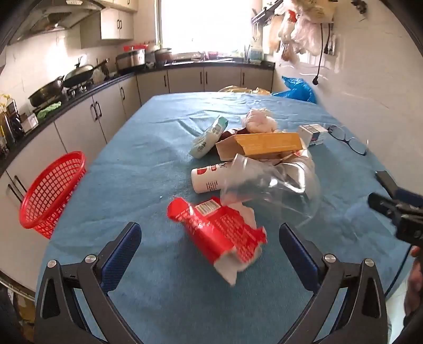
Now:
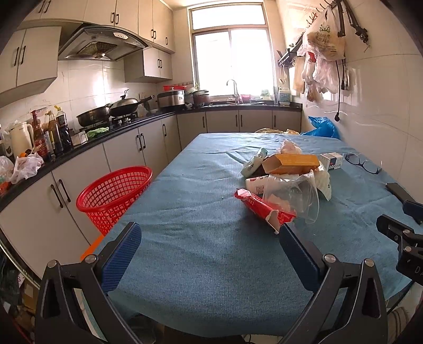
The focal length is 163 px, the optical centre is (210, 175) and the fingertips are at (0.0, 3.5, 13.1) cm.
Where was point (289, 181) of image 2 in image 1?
[256, 174]
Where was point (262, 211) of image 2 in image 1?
[208, 251]
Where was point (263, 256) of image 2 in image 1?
[213, 303]
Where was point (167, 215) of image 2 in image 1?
[91, 232]
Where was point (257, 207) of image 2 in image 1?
[200, 241]
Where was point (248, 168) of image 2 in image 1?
[199, 149]
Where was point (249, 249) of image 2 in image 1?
[193, 291]
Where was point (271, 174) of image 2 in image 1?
[228, 163]
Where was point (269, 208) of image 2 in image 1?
[219, 246]
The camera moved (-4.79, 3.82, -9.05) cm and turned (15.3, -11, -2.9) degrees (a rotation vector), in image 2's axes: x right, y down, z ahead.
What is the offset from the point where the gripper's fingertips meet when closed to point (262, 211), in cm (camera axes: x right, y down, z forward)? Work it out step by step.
In image 1: (208, 251)
Lens distortion: small
With the camera's turn undone = (208, 251) rotated by (-15.3, 11, 2.9) degrees = (236, 316)
Disparity in y = 316 - 211 = 105 px
Pixels from centre = 316 - 175 = 141 px
Depth = (focal length · move down - pixels from centre · move ahead) / disparity = (163 · 3.82 - 141 · (-9.05)) / 105 = (622.66 - (-1276.05)) / 105 = 1898.71 / 105 = 18.1 cm
Right of the camera ≈ 6.2 cm
Down from the camera ≈ 4.2 cm
Offset = (right, down, depth) - fingertips = (6.2, 4.2, 18.1) - (0.0, 3.5, 13.1) = (6.2, 0.7, 5.0) cm
Would closing now pinch that exact spot? no
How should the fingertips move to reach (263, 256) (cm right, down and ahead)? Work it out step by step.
In image 1: (213, 303)
Lens distortion: too large to triangulate
Estimated depth ≈ 16.2 cm
Right of the camera ≈ 6.1 cm
Down from the camera ≈ 9.2 cm
Offset = (right, down, depth) - fingertips = (6.1, 9.2, 16.2) - (0.0, 3.5, 13.1) = (6.1, 5.7, 3.1) cm
Would closing now pinch that exact spot? no
